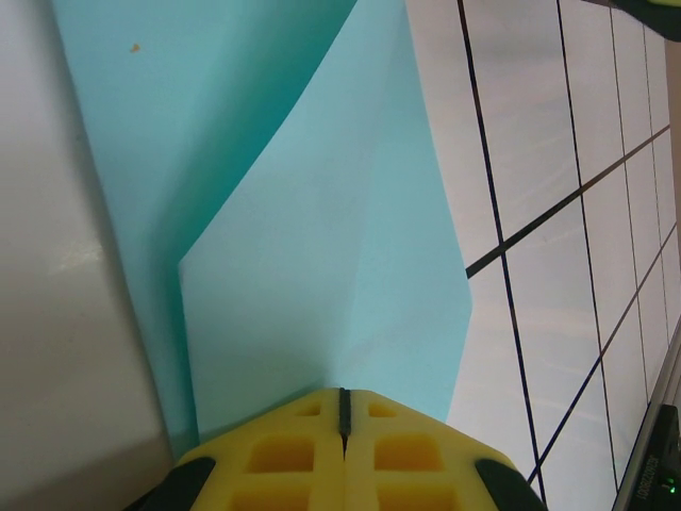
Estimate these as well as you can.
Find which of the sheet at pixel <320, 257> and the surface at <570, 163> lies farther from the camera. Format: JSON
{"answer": "surface at <570, 163>"}
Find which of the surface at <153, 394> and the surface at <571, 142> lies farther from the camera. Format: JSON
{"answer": "surface at <571, 142>"}
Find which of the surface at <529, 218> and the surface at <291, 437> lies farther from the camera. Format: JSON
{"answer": "surface at <529, 218>"}
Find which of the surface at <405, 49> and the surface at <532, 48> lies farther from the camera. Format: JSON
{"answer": "surface at <532, 48>"}
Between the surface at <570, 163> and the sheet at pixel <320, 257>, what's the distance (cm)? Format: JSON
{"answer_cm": 18.0}
